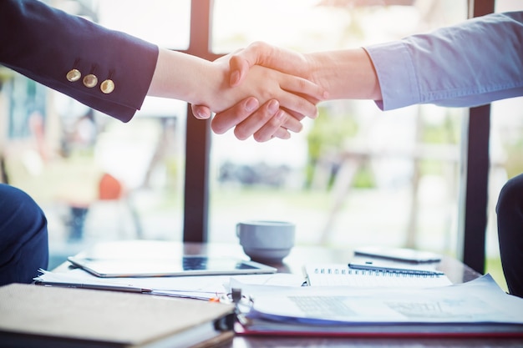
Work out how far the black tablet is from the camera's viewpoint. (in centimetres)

It's roughly 103.9 cm from the lens.

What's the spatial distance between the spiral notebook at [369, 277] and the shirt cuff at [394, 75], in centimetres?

The distance is about 35.0 cm.

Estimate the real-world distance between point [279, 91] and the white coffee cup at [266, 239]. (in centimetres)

26.8 cm or so.

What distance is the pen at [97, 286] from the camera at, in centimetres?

Somewhere near 88.0 cm.

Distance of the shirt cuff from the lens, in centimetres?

Roughly 121.0 cm from the viewpoint.

